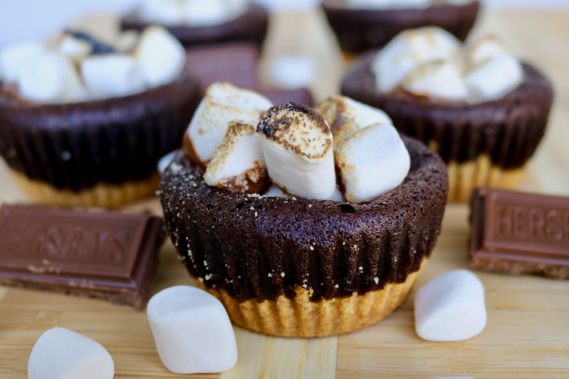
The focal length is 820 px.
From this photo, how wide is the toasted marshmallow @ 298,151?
0.6 inches

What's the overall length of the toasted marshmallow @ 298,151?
0.9 inches

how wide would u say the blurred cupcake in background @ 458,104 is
2.5 inches

